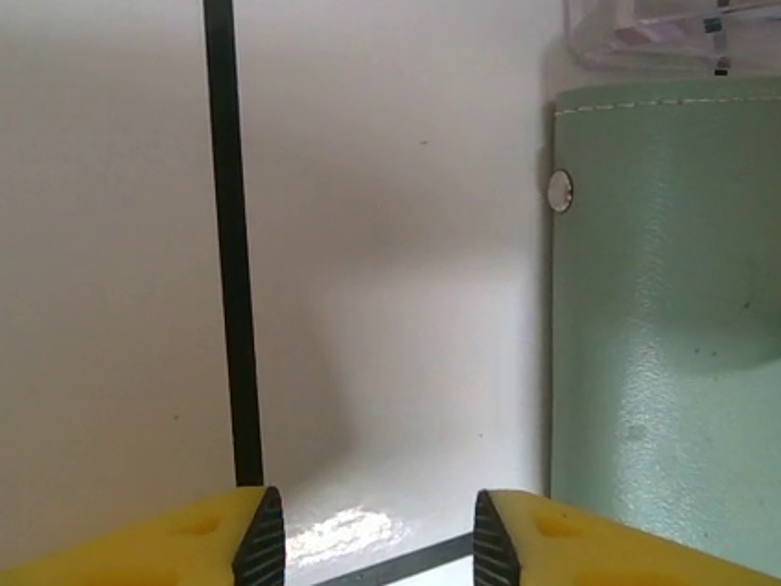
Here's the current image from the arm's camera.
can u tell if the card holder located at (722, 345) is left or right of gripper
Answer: Right.
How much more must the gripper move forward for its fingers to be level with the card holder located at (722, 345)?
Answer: 2.4 centimeters.
